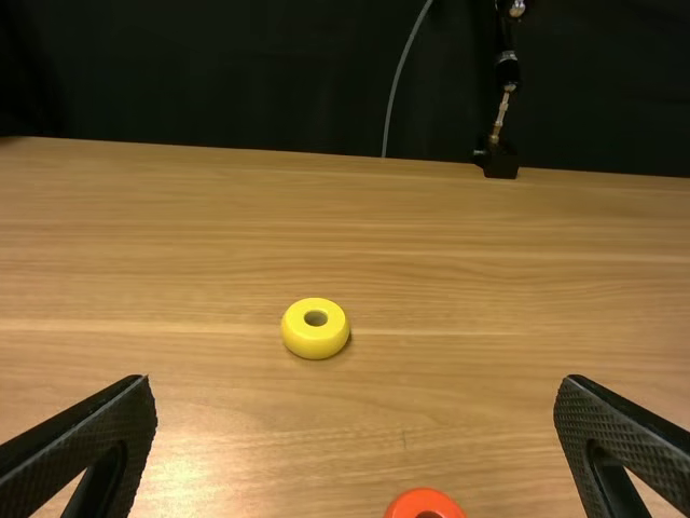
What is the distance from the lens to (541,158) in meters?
0.73

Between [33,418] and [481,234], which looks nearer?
[33,418]

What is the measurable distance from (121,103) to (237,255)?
15.90 inches

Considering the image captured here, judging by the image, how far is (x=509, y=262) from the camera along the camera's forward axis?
414 millimetres

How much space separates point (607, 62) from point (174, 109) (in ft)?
2.21

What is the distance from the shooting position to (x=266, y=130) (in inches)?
25.58

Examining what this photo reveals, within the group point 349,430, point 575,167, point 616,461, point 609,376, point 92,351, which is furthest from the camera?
point 575,167

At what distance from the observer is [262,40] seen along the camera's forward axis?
0.58 meters

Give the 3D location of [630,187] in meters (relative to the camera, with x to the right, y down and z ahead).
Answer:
(0.413, -0.102, 0.612)

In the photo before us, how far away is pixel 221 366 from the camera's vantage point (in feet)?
0.91

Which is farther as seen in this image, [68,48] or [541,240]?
[68,48]

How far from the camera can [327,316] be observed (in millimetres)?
300

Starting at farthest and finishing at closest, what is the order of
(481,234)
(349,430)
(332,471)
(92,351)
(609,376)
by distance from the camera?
1. (481,234)
2. (609,376)
3. (92,351)
4. (349,430)
5. (332,471)

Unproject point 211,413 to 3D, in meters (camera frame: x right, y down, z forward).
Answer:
(-0.081, 0.093, 0.249)

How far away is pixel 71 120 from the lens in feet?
2.07

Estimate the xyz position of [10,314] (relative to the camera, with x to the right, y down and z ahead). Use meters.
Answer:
(-0.242, 0.041, 0.298)

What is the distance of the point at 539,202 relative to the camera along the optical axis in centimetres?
53.6

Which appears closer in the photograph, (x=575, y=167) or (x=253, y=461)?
(x=253, y=461)

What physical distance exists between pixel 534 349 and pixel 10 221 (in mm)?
478

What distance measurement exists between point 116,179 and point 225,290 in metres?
0.25

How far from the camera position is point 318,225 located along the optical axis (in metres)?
0.44

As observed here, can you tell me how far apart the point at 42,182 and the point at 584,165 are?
0.81m

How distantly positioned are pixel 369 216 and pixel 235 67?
0.32 metres
